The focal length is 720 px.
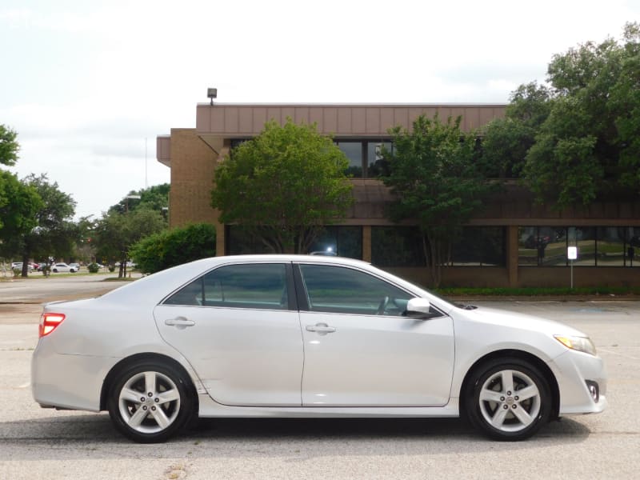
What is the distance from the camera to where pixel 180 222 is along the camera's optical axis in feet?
150

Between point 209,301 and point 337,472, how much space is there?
6.16ft

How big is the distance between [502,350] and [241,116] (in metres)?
29.7

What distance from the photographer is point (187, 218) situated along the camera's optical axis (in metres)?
45.8

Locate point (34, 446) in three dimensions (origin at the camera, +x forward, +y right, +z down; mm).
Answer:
(6066, -2395, 1732)

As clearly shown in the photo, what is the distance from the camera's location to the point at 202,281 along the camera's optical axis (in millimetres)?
6320

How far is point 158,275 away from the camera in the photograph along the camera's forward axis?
642 centimetres

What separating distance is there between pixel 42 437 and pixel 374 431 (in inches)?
116

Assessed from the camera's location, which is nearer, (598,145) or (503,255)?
(598,145)

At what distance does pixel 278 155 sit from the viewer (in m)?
28.3

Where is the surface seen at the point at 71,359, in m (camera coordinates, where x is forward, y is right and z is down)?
(6.07, -2.08, 1.00)

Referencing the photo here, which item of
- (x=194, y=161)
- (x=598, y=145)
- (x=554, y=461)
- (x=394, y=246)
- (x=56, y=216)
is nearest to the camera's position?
(x=554, y=461)

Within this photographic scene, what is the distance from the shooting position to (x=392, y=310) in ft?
20.6

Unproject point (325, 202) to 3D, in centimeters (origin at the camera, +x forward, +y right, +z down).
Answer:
(2930, 21, -154)

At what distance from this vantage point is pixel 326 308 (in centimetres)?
621

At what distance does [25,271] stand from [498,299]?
189 feet

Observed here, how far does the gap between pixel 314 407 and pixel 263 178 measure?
74.2ft

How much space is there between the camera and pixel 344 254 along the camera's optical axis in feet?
115

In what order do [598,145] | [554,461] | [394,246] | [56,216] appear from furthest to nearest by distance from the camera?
[56,216]
[394,246]
[598,145]
[554,461]

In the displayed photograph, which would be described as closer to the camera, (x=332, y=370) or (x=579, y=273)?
(x=332, y=370)

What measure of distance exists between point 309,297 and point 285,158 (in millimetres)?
22165

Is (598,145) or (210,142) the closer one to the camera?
(598,145)

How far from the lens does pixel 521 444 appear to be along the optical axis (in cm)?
605
